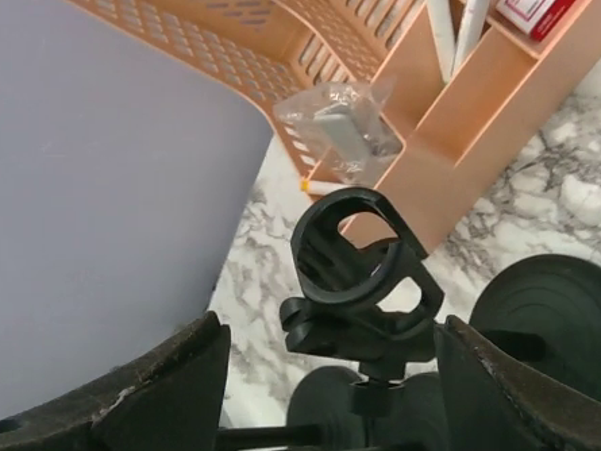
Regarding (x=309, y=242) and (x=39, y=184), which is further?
(x=39, y=184)

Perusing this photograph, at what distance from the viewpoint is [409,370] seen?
1.269 feet

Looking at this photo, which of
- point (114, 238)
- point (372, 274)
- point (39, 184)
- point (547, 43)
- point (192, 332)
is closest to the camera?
point (192, 332)

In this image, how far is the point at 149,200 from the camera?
0.647 meters

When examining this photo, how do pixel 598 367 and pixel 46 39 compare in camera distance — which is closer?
pixel 598 367

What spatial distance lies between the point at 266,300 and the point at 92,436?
500 millimetres

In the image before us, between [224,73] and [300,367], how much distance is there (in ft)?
0.907

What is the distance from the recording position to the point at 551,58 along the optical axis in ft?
0.988

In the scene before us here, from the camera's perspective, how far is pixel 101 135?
1.955 ft

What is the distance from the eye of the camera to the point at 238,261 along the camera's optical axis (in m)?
0.638

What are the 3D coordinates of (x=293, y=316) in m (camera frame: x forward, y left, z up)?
(0.194, 0.002, -0.033)

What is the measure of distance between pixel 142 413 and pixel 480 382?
59 millimetres

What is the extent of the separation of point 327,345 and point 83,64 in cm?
48.0

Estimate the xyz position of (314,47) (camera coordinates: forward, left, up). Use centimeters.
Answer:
(57.8, -1.5, 18.9)

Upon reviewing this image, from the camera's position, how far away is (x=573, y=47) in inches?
11.84

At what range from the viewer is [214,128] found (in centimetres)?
64.5

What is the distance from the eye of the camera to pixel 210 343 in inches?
5.11

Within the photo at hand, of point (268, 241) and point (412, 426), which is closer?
point (412, 426)

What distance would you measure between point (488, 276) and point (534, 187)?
0.218 feet

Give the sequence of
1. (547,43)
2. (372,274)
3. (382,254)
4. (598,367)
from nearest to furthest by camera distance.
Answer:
(372,274), (382,254), (598,367), (547,43)

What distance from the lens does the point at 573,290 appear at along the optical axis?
0.281 m

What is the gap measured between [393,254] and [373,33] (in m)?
0.393

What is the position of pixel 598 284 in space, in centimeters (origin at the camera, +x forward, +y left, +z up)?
(27.3, -16.3, -3.2)
